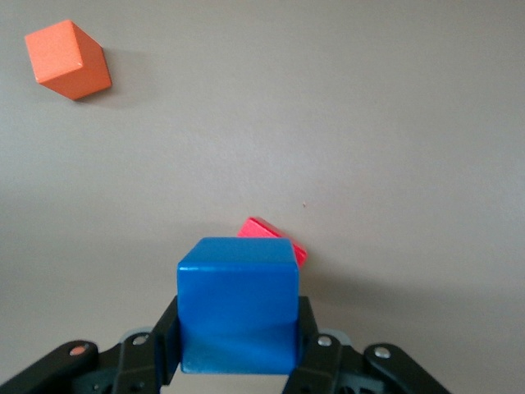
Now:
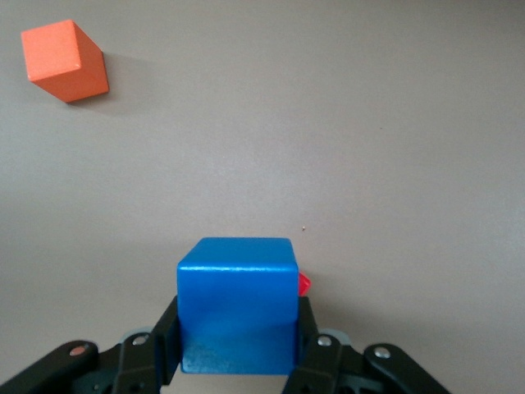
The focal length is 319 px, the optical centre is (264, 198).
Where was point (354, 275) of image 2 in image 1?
[355, 246]
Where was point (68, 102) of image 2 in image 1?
[74, 99]
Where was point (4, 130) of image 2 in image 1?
[20, 131]
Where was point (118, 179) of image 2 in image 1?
[128, 169]
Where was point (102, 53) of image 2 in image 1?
[102, 49]
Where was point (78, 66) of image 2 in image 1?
[80, 65]
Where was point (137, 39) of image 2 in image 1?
[134, 32]
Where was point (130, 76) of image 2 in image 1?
[130, 69]
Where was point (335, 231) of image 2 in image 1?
[335, 205]
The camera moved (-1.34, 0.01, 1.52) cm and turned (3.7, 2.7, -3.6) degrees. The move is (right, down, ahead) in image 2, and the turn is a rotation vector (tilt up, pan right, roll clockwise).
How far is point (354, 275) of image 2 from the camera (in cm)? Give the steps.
In image 1: (355, 246)
Lens distortion: small
With the camera's turn undone = (355, 246) rotated by (-3.7, -2.7, 3.6) degrees = (336, 272)
Parallax in x = 336 - 354 = -18 px
Pixels from centre = 336 - 264 = 72 px
Depth = (focal length * move right - pixels from centre * move ahead) / parallax = (319 * (-1.34) - 72 * 1.52) / (-18) = (-427.46 - 109.44) / (-18) = -536.9 / (-18) = 29.8 cm
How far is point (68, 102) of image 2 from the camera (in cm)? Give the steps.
In image 1: (74, 99)
Lens distortion: small
With the camera's turn undone = (74, 99) rotated by (-3.7, -2.7, 3.6) degrees = (63, 106)
Parallax in x = 63 - 68 = -5 px, too small to triangulate
Estimated depth ≈ 33.2 cm
